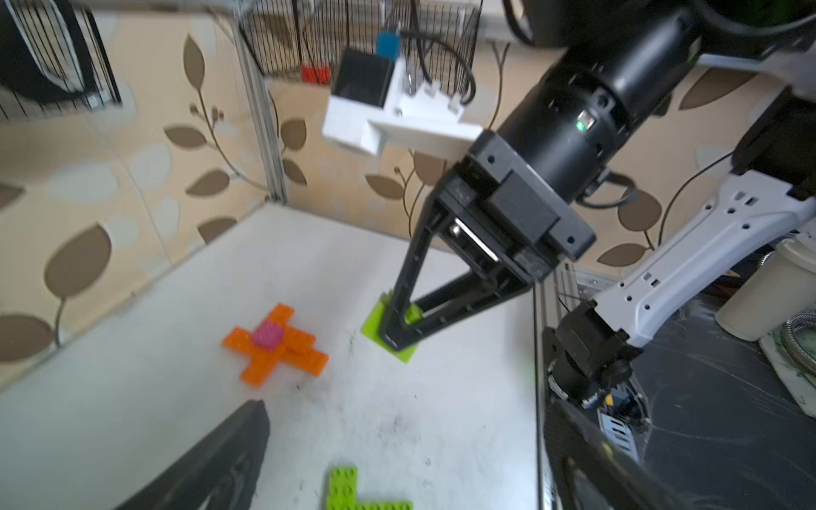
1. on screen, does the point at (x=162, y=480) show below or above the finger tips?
The point at (x=162, y=480) appears below the finger tips in the photo.
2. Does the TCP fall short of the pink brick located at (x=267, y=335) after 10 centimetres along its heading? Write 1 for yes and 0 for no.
1
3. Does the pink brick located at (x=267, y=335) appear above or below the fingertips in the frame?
In the frame, the pink brick located at (x=267, y=335) is above the fingertips.
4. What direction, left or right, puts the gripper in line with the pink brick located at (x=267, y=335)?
I'm going with left.
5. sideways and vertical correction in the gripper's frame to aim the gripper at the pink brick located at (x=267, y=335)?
The gripper should go 20.9 centimetres to the left and 20.9 centimetres down.
